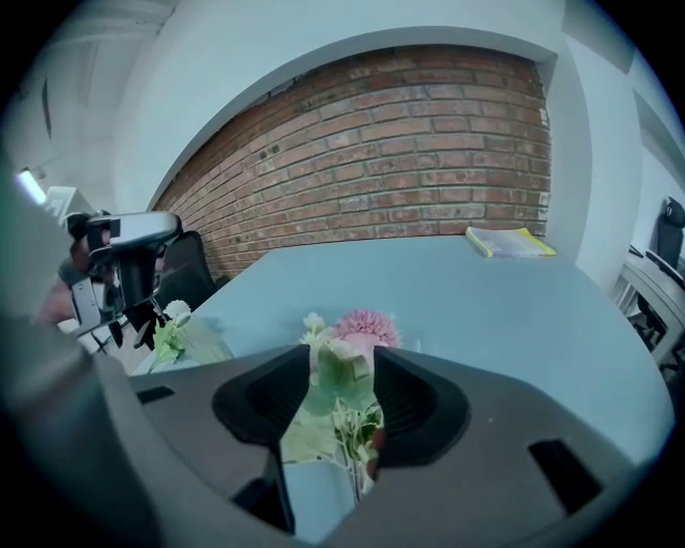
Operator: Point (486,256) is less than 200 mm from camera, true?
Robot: No.
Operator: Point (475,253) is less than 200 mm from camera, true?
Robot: No.
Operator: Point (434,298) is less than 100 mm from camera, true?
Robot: No.
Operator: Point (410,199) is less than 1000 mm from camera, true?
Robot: Yes.
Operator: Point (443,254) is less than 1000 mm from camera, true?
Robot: Yes.
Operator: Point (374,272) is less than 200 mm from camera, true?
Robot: No.
